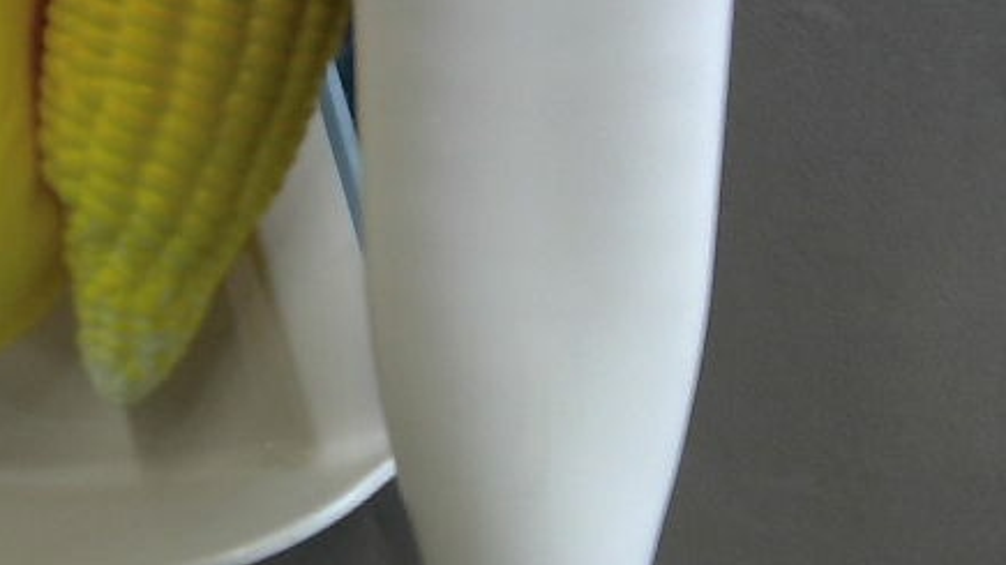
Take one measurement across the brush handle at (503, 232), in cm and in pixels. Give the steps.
Real size ≈ 3.2 cm
Endpoints: (368, 232), (714, 232)
Apparent size = 714 − 368 = 346 px
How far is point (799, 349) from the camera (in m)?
0.18
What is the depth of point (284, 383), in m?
0.20
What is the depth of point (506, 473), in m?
0.10
